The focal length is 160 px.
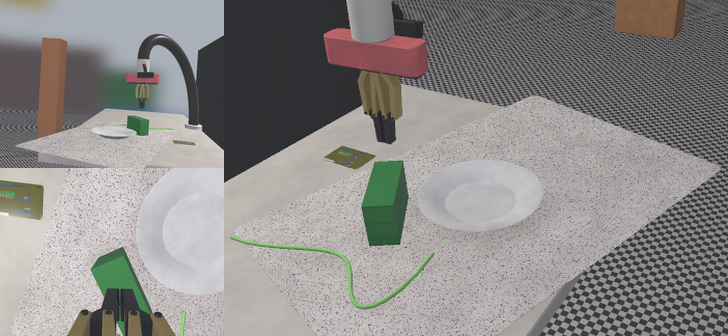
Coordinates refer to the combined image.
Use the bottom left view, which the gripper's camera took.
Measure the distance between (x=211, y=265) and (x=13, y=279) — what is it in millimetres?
336

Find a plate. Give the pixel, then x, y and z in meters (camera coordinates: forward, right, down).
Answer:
[185,230], at (0.240, 0.112, -0.033)

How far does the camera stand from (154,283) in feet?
0.863

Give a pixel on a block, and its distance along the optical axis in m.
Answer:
(119, 277), 0.192 m

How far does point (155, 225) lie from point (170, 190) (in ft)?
0.173

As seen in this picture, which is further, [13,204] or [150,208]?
[13,204]

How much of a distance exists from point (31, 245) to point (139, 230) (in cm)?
18.1

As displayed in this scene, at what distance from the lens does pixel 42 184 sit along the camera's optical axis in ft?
0.806

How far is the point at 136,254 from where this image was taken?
25.6 centimetres

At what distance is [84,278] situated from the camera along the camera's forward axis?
26.9 centimetres

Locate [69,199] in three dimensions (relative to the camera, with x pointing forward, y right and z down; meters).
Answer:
(0.247, -0.068, -0.082)

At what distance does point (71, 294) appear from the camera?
0.276m

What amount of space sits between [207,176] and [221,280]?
0.155 meters

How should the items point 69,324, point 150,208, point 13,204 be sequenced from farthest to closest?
1. point 69,324
2. point 13,204
3. point 150,208

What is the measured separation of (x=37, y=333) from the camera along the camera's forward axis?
29.6cm

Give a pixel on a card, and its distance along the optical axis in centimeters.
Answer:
[21, 199], 25.1 centimeters

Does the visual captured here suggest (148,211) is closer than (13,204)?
Yes

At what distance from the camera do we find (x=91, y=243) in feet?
0.844

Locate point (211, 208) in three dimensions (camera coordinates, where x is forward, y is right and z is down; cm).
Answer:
(23.2, 14.8, -6.5)

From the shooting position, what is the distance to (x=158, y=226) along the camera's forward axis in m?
0.238
